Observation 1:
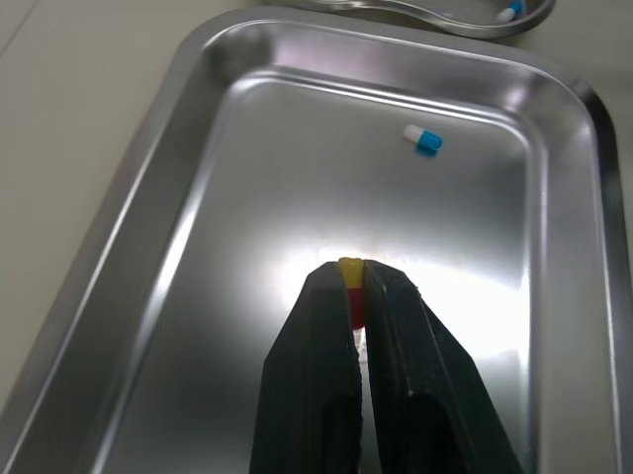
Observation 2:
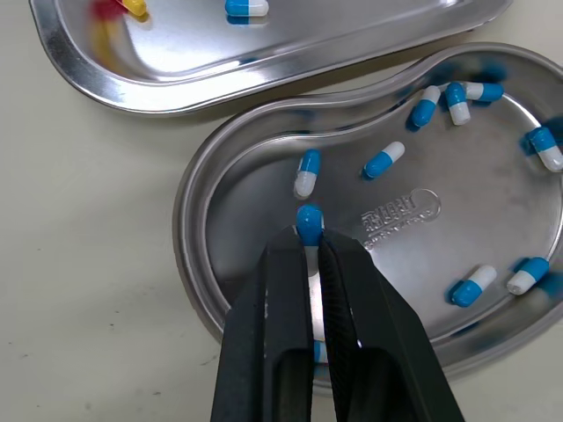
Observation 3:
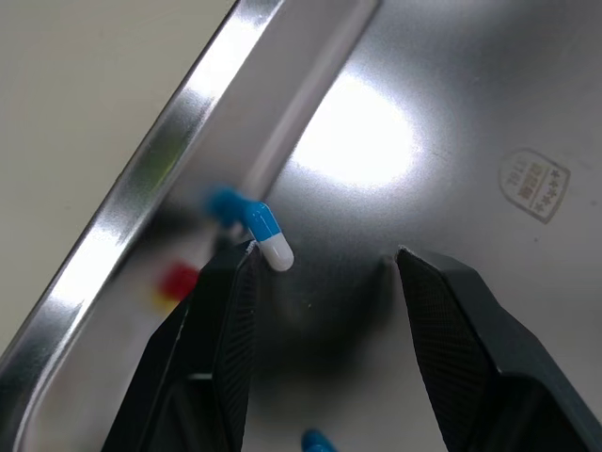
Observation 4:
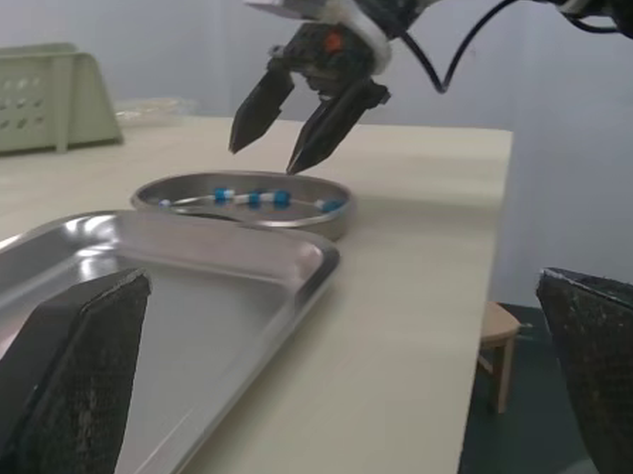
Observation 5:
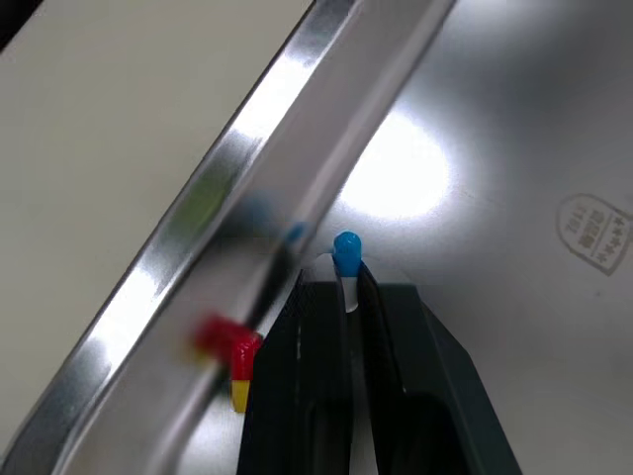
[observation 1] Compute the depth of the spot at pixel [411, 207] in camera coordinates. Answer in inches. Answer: 7.2
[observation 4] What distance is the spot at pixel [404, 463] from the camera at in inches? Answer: 8.7
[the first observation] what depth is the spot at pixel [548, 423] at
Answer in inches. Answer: 5.7
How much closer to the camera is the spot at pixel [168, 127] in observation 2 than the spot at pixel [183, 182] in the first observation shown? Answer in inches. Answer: 1.1
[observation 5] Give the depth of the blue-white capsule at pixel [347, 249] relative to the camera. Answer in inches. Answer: 4.0
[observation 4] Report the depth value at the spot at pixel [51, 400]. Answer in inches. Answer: 2.4
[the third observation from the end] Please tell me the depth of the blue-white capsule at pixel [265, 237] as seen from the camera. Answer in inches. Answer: 4.0
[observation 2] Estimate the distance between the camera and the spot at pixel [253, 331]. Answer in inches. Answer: 2.5
